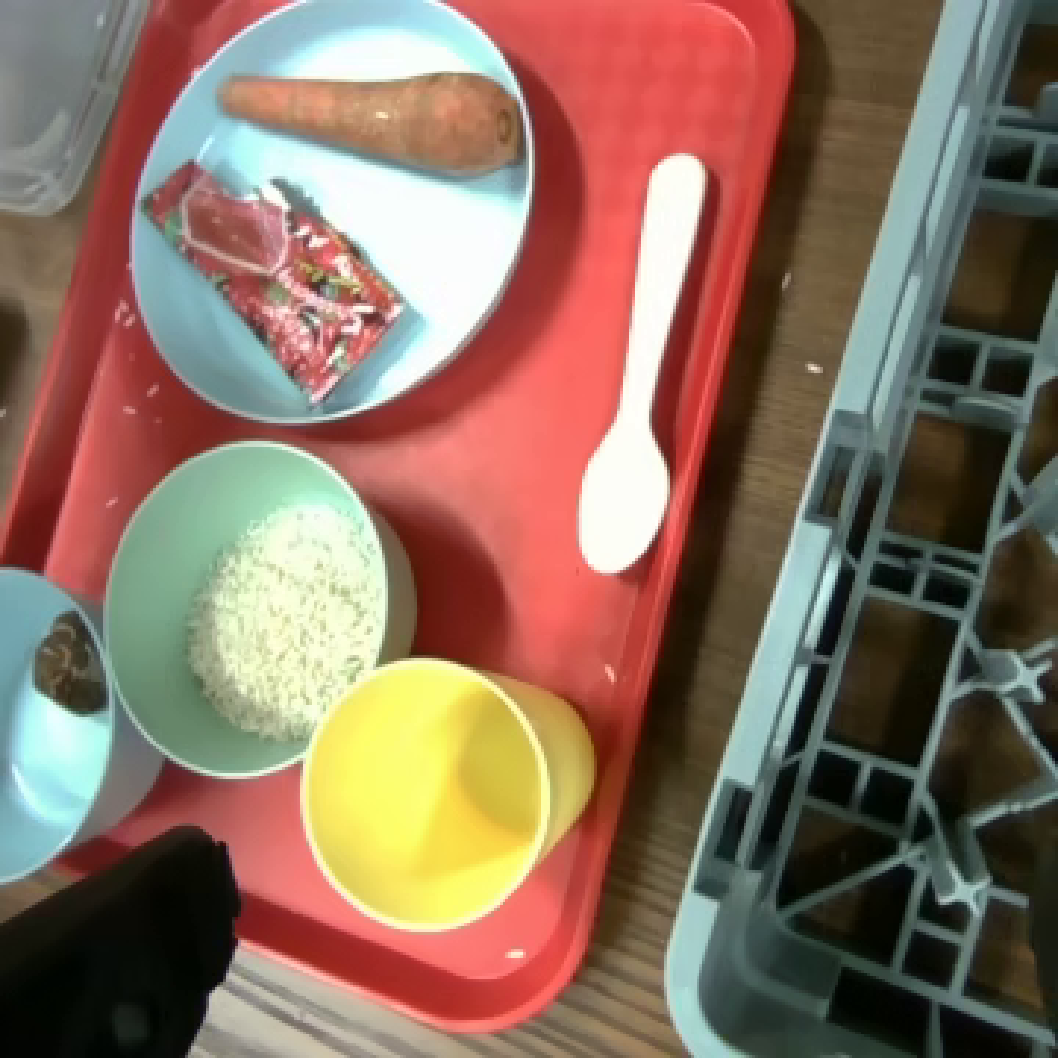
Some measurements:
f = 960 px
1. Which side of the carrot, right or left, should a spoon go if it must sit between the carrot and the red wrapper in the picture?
left
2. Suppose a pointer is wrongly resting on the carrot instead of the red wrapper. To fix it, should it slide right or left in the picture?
left
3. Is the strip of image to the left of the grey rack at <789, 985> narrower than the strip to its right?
no
